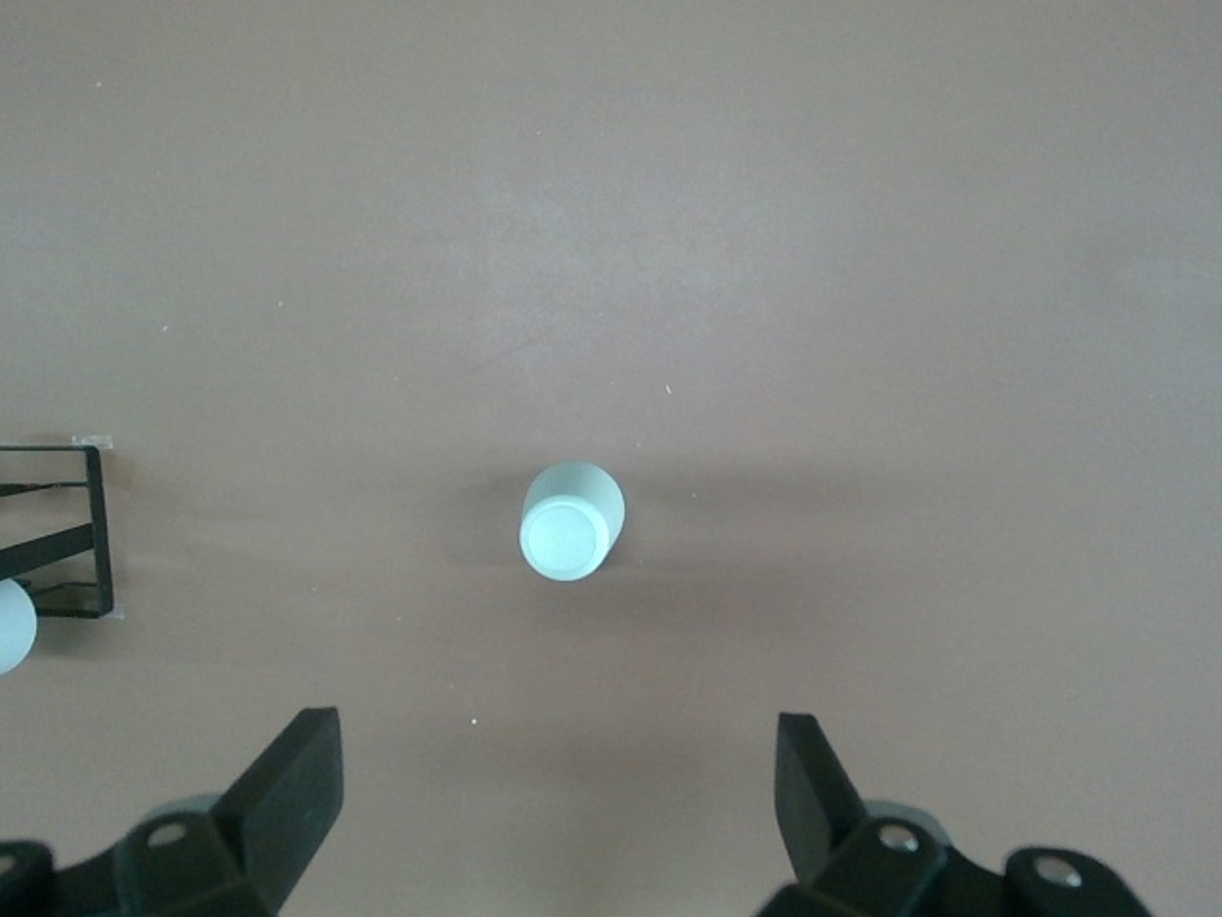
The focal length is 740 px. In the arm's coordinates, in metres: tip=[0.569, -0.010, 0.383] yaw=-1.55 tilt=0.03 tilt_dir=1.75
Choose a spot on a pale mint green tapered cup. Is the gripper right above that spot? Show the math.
Pale mint green tapered cup: pixel (569, 522)
Where the gripper would land: (611, 481)
Error right in the picture ≈ -0.024 m
Error up in the picture ≈ -0.014 m
Picture right, in the arm's axes = (cos(yaw), sin(yaw)) = (cos(-1.55), sin(-1.55)) = (0.021, -1.000)
Picture up, in the arm's axes = (-sin(yaw), cos(yaw)) = (1.000, 0.021)
Move = error right · picture right + error up · picture up = -0.024 · (0.021, -1.000) + (-0.014) · (1.000, 0.021) = (-0.015, 0.024) m
New position = tip + move = (0.569, -0.010) + (-0.015, 0.024) = (0.554, 0.014) m
Length of the move = √((-0.015)² + 0.024²) = 0.028 m
Lined up (within 0.02 m)? 0.028 ≥ 0.02, so no
